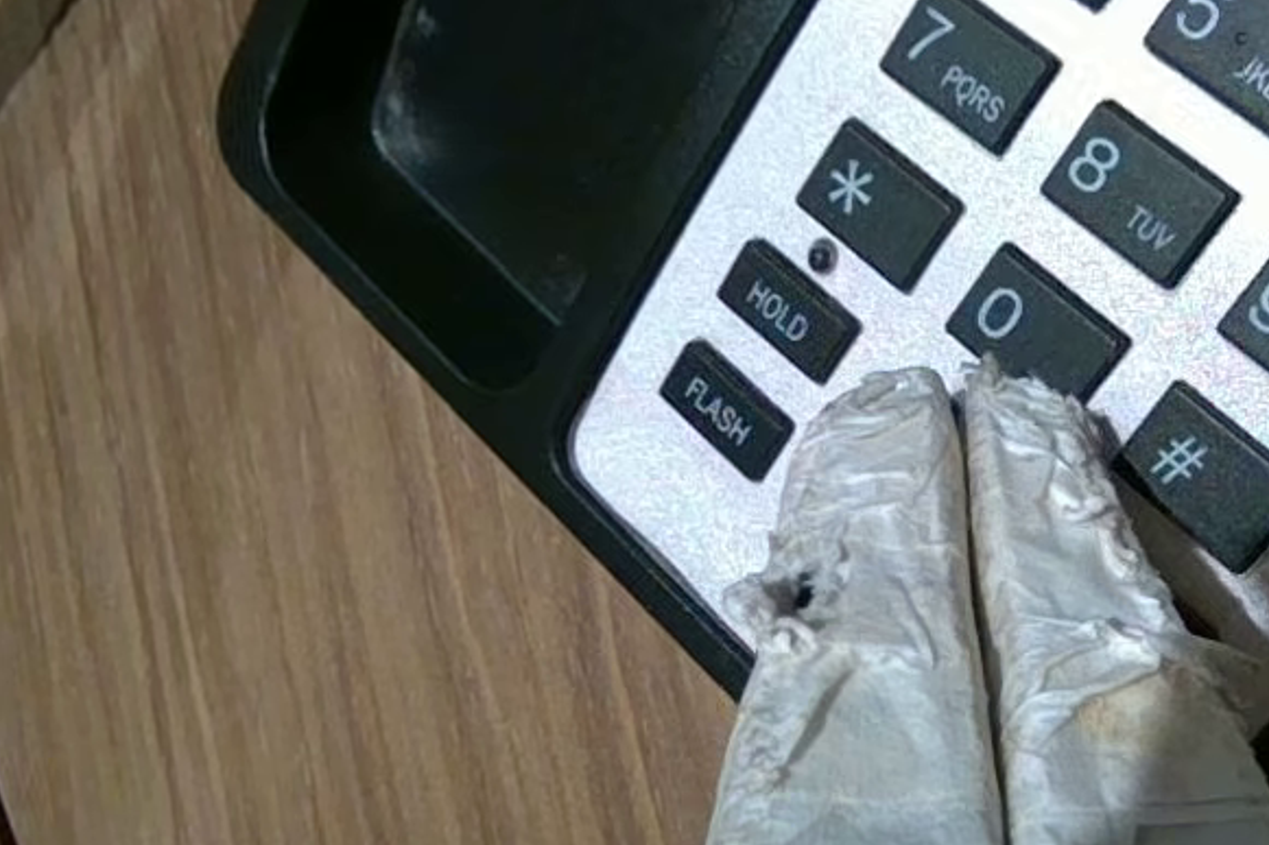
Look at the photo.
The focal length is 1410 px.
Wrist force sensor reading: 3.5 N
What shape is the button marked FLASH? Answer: It is rectangular.
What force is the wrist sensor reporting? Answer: 3.5 N
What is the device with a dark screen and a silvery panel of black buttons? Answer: Telephone
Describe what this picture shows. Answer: Two gripper fingers wrapped in worn, whitish tape reach over the keypad of a black and silver desk phone on a wood-grain surface.
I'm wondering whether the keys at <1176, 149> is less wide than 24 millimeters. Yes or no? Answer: Yes
